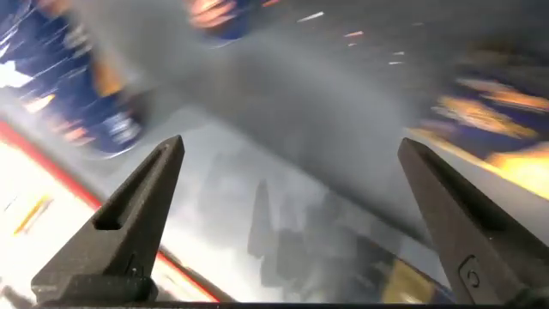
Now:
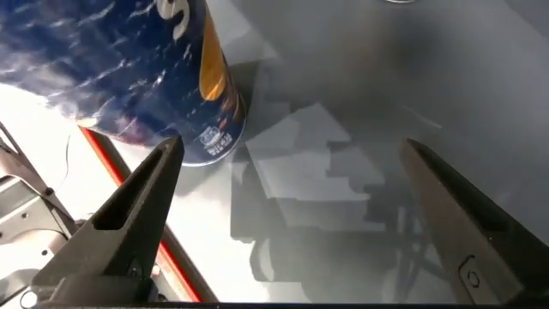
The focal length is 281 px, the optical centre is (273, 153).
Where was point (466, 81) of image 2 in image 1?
[285, 76]
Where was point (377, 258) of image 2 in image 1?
[253, 183]
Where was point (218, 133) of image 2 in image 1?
[128, 122]
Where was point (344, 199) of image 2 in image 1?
[225, 155]
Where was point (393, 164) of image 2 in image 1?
[252, 128]
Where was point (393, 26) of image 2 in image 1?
[237, 55]
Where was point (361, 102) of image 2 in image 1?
[225, 99]
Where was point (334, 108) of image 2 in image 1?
[209, 106]
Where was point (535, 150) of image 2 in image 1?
[331, 103]
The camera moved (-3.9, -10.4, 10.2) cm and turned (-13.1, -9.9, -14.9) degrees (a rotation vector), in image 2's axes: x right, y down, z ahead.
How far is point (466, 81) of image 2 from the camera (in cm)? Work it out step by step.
Same point in image 1: (285, 76)
Lens distortion: small
Without the rotation = (285, 76) rotated by (13.1, 9.9, 14.9) degrees = (369, 11)
Parallax in x = 369 - 466 = -97 px
Pixels from centre = 369 - 273 = 96 px
Depth = (focal length · move right - pixels from centre · move ahead) / parallax = (281 · (-3.9) - 96 · 10.2) / (-97) = (-1095.9 - 979.2) / (-97) = -2075.1 / (-97) = 21.4 cm
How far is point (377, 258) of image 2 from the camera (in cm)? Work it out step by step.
Same point in image 1: (253, 183)
Lens distortion: small
Without the rotation = (253, 183) rotated by (13.1, 9.9, 14.9) degrees = (303, 119)
Parallax in y = 119 - 258 = -139 px
Pixels from centre = 119 - 153 = -34 px
Depth = (focal length · move down - pixels from centre · move ahead) / parallax = (281 · (-10.4) - (-34) · 10.2) / (-139) = (-2922.4 - (-346.8)) / (-139) = -2575.6 / (-139) = 18.5 cm
